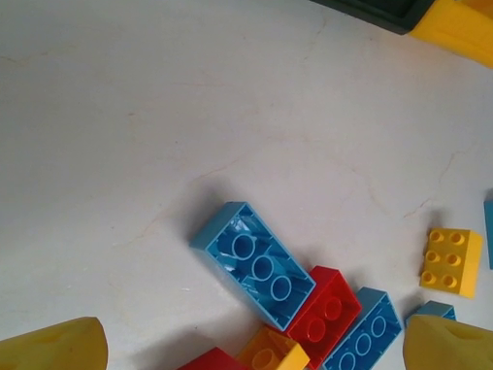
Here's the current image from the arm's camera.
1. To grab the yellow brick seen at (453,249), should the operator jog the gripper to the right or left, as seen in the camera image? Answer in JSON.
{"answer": "right"}
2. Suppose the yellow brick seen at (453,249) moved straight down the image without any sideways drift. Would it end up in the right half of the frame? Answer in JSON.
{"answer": "yes"}
